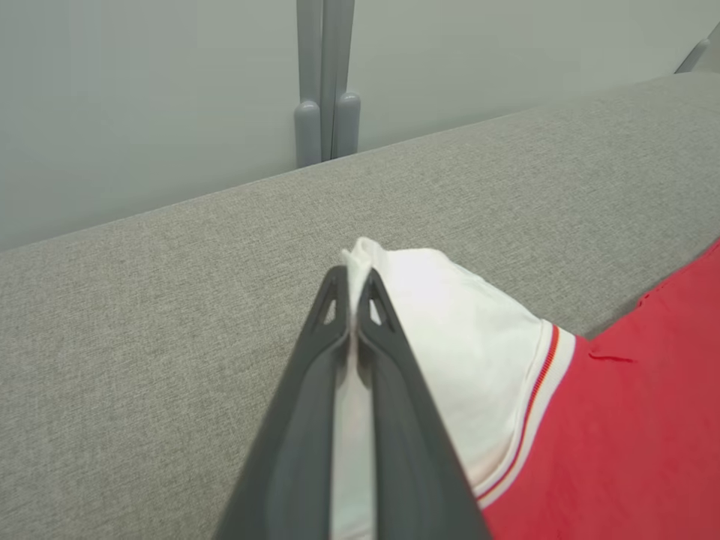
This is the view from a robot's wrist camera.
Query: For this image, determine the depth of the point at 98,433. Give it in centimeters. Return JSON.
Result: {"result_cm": 15.7}
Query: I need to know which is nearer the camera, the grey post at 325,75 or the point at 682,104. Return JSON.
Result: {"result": "point at 682,104"}
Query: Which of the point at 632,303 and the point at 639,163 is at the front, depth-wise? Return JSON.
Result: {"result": "point at 632,303"}
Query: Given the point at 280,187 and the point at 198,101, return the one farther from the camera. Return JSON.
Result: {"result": "point at 198,101"}
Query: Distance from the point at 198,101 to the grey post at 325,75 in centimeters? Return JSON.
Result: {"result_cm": 18.0}
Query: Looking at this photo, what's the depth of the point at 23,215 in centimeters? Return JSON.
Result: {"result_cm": 45.4}
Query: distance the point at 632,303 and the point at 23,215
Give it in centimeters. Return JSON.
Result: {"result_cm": 66.8}
